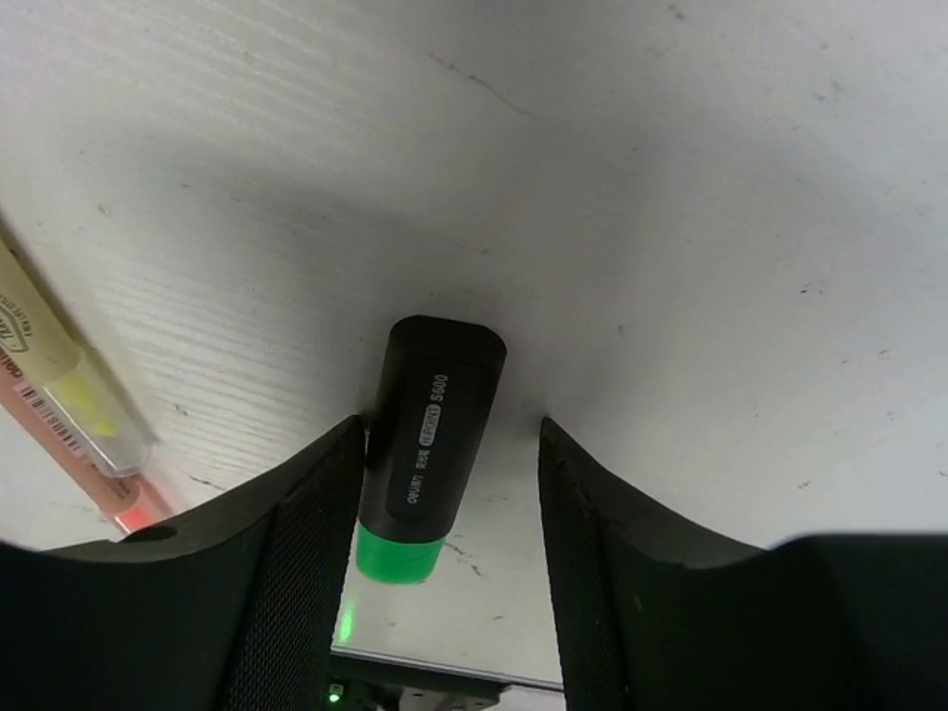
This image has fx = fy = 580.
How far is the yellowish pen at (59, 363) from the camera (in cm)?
12.2
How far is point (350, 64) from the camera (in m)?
0.082
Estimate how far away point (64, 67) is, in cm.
8.3
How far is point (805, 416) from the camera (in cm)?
14.1
